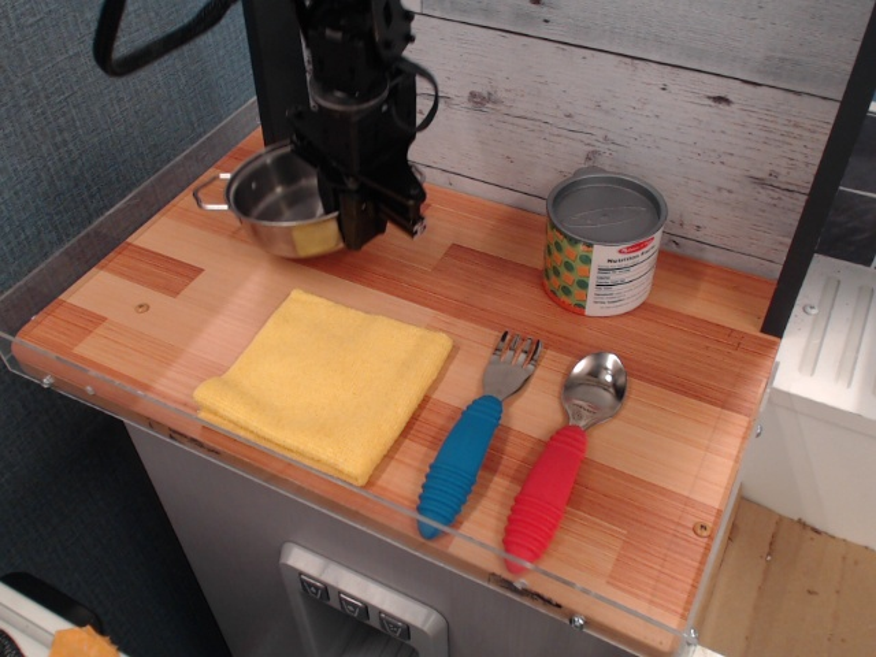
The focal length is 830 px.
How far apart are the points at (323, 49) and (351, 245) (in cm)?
12.9
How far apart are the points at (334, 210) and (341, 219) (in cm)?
1.2
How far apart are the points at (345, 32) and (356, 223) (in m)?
0.114
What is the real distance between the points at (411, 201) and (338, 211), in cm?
7.1
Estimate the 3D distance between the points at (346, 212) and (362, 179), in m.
0.023
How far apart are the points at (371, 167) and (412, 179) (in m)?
0.024
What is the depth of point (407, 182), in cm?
43.6
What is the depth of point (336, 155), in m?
0.444
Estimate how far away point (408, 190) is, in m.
0.433
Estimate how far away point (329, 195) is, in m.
0.469
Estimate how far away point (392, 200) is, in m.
0.453
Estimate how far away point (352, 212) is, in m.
0.461
